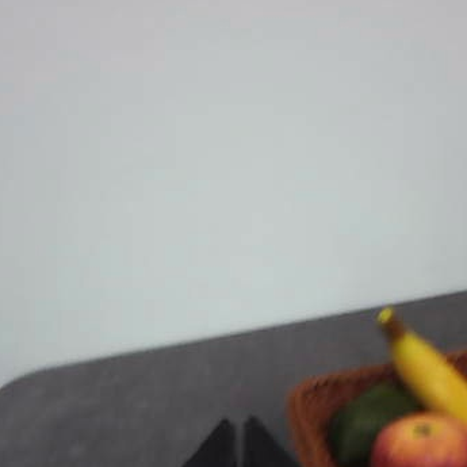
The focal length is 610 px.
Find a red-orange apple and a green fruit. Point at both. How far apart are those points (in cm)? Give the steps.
Red-orange apple: pixel (427, 458), depth ≈ 35.9 cm
Green fruit: pixel (358, 423), depth ≈ 42.9 cm
Gap in the image plane ≈ 2.7 cm
Depth gap = 42.9 − 35.9 = 7.0 cm
Distance = √(gap in the image plane² + depth gap²) = √(2.7² + 7.0²) = 7.5 cm
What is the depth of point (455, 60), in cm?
67.4
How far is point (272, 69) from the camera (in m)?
0.656
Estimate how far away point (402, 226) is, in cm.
73.8
